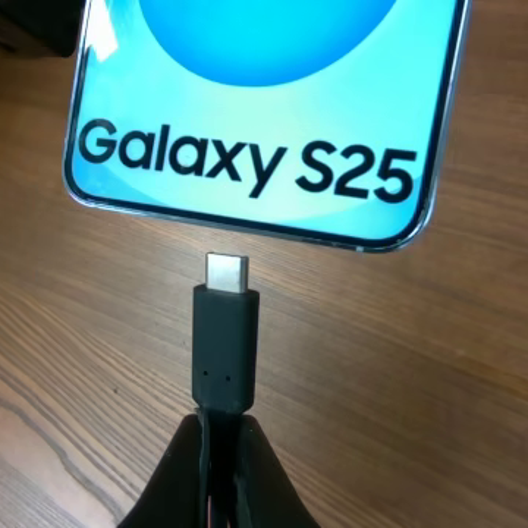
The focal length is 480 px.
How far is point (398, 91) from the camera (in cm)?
7.9
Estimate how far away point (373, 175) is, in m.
0.08
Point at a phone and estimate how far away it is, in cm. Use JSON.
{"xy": [260, 109], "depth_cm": 8.5}
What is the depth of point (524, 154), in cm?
41.0
